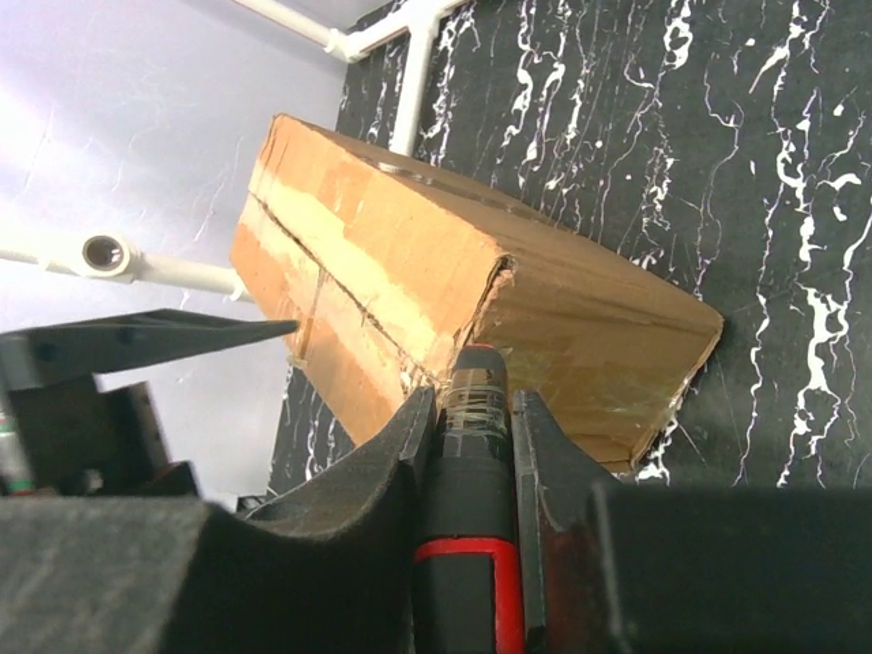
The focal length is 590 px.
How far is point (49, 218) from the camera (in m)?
0.689
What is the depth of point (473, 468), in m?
0.114
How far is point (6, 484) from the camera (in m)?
0.241
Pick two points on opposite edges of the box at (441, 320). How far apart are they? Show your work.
Actual size ≈ 35.4 cm
Opposite edges: (233, 248), (676, 402)
Size in the image = √((676 − 233)² + (402 − 248)²) = 469 px
